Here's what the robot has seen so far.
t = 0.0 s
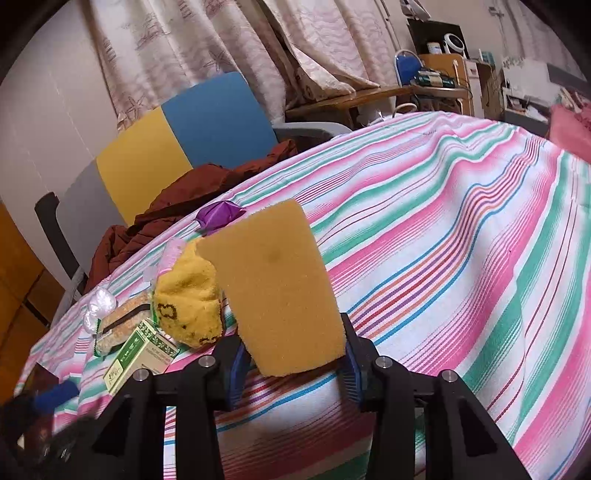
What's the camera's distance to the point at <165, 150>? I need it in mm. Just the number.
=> 737
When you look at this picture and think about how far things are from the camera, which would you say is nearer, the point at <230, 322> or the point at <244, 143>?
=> point at <230, 322>
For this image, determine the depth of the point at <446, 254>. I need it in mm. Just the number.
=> 132
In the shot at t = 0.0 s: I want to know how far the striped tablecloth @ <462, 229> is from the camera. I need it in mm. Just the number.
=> 135
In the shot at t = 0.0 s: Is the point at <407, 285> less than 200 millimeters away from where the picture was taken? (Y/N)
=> Y.
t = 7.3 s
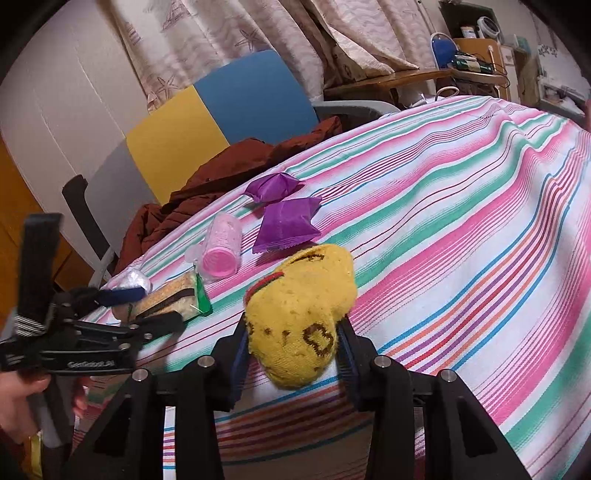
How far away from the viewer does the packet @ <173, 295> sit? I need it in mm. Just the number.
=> 186
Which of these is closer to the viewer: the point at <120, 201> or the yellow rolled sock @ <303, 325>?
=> yellow rolled sock @ <303, 325>
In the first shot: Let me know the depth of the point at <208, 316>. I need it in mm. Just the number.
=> 137
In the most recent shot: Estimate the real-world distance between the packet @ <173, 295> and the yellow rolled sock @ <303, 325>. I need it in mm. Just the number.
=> 147
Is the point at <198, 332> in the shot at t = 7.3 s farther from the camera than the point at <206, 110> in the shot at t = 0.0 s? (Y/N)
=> N.
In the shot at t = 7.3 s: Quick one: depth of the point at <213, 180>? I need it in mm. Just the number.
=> 456
